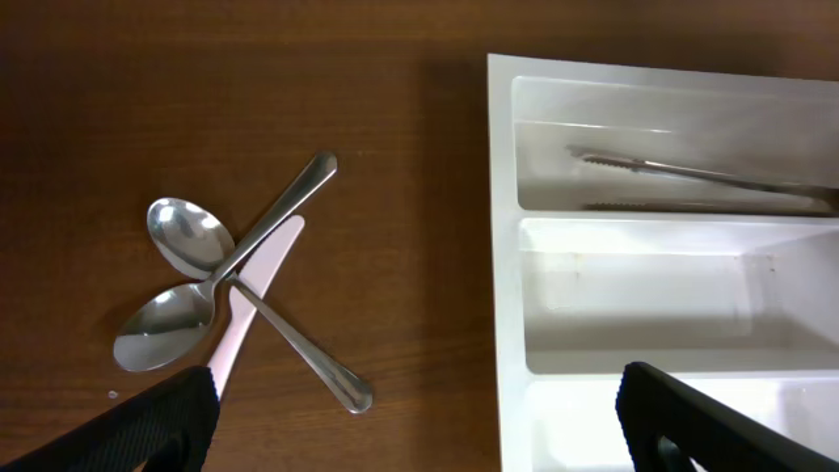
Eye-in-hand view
sensor-to-white container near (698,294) distance	32.6 centimetres
fingertips to the metal utensil near (167,327)	23.5 centimetres
the white container lateral side vs the fingertips	right
